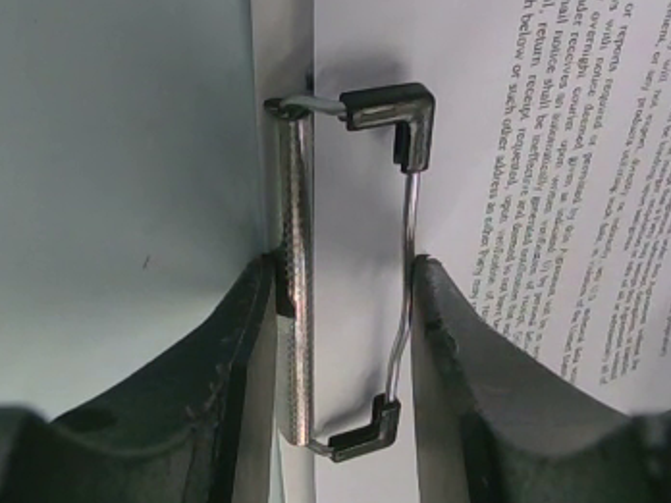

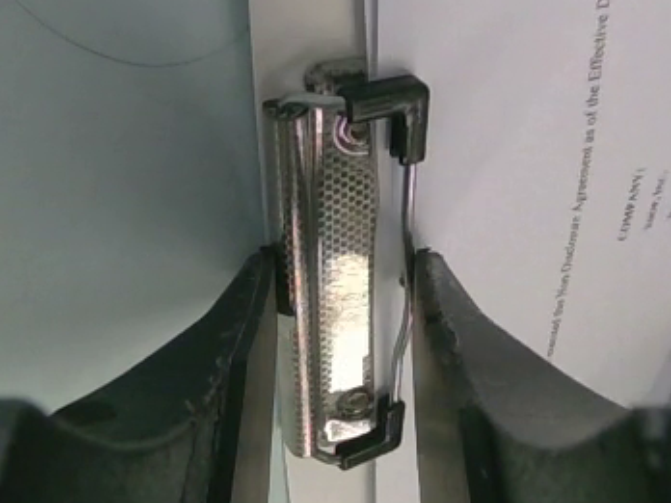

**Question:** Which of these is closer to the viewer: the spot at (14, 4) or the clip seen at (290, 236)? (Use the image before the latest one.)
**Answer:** spot at (14, 4)

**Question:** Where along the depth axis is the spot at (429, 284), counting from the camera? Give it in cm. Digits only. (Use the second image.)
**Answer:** 12.7

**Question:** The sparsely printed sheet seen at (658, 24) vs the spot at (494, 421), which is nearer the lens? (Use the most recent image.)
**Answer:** spot at (494, 421)

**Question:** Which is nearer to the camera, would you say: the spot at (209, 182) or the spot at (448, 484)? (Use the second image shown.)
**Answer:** spot at (448, 484)

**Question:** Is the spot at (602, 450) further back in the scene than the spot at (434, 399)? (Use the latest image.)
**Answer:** no

